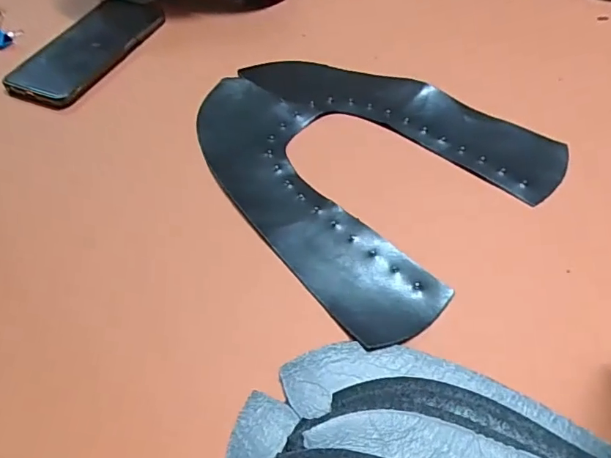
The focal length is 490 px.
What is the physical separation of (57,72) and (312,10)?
0.877 feet

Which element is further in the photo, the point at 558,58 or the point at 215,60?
the point at 215,60

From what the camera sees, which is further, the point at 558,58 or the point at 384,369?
the point at 558,58

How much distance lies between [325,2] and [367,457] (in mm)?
470

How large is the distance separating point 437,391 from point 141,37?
1.461 feet

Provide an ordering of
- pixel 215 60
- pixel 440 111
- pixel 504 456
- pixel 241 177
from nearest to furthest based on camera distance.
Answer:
pixel 504 456 → pixel 241 177 → pixel 440 111 → pixel 215 60

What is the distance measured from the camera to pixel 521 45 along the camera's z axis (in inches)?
18.29

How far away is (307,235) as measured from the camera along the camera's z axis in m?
0.337

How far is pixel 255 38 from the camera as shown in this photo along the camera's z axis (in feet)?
1.665

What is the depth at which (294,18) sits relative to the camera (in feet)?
1.712

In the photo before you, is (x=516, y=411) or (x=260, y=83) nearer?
(x=516, y=411)

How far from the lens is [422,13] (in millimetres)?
511

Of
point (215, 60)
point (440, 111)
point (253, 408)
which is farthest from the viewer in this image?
point (215, 60)

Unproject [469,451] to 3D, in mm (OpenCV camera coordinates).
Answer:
(81, 109, 241)

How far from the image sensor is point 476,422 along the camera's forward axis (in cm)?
25.4

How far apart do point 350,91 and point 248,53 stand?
12.3 centimetres

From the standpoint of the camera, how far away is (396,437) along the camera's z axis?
245 mm

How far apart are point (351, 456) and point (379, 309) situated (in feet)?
0.302

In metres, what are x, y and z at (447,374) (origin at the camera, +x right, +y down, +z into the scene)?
(0.080, 0.081, 0.276)

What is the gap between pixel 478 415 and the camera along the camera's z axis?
258mm

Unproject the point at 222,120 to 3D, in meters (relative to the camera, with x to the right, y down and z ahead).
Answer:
(-0.071, -0.092, 0.417)

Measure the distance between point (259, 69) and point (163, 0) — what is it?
0.572 ft

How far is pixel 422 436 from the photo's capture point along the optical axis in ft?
0.807
